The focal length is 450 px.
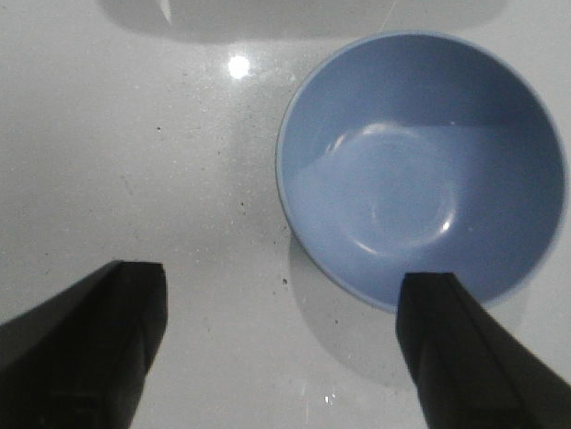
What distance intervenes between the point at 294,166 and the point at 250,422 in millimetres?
135

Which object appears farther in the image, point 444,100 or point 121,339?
point 444,100

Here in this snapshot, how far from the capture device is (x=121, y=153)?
0.268 m

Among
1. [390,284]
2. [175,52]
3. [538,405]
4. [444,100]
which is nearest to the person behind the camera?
[538,405]

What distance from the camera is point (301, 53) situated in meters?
0.283

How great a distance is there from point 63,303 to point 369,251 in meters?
0.194

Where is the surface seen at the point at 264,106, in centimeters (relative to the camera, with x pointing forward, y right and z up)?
(27.5, -1.3, 6.6)

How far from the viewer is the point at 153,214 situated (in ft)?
0.857

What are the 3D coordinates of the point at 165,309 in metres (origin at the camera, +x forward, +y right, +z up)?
(0.110, -0.029, -0.023)

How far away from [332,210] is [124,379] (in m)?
0.192

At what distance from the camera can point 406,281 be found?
10.5 centimetres

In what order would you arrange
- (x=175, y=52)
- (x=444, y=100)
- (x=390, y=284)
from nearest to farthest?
(x=390, y=284), (x=444, y=100), (x=175, y=52)

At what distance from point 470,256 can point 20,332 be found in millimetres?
215

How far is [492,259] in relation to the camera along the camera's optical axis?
0.745ft

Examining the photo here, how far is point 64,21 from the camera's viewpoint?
0.285m

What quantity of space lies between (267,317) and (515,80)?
17.7 cm

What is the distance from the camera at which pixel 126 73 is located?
0.912 feet

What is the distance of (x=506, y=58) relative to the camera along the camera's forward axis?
284 mm

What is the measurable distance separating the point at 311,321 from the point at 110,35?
0.214 metres

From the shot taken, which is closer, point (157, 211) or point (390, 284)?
point (390, 284)

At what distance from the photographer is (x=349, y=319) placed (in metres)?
0.252

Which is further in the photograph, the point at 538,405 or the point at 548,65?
the point at 548,65

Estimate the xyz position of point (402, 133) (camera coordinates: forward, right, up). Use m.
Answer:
(0.270, 0.070, 0.049)
